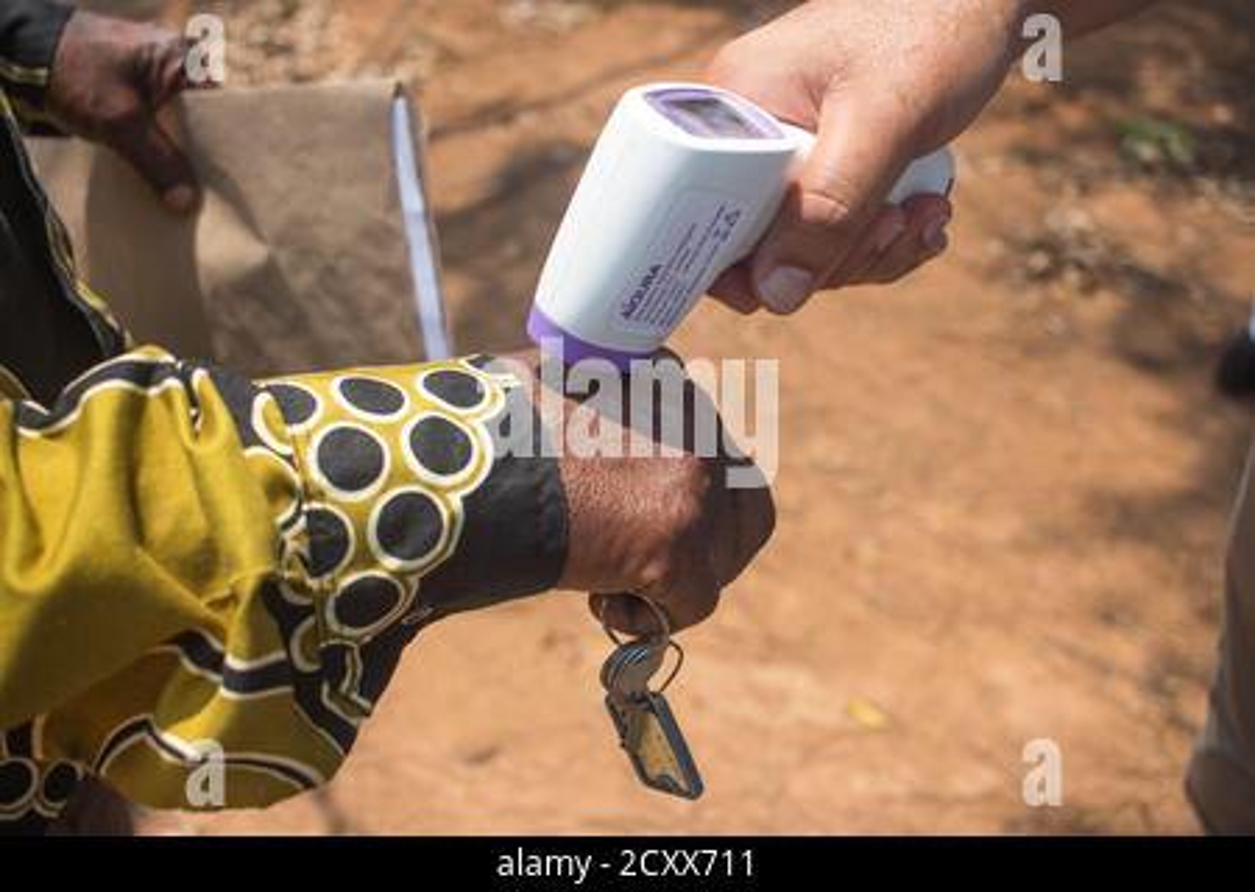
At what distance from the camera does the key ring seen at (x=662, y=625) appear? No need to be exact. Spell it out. Eighty-five centimetres
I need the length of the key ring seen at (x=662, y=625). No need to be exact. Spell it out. Four centimetres
